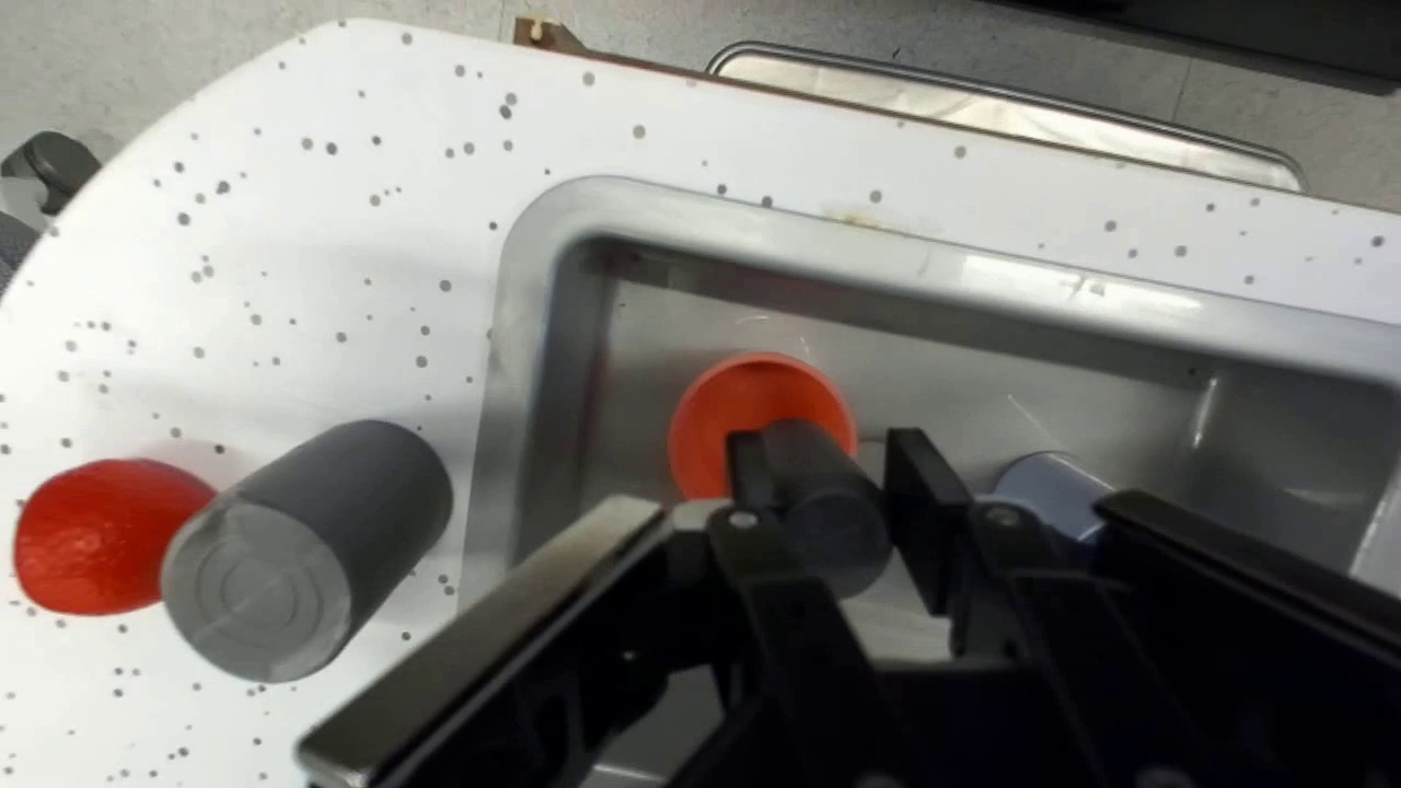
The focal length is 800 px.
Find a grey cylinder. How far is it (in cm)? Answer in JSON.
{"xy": [289, 559], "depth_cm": 17.4}
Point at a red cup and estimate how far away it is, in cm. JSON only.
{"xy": [761, 390], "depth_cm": 22.8}
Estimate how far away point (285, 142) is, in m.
0.215
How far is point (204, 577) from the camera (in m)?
0.177
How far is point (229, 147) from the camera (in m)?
0.217
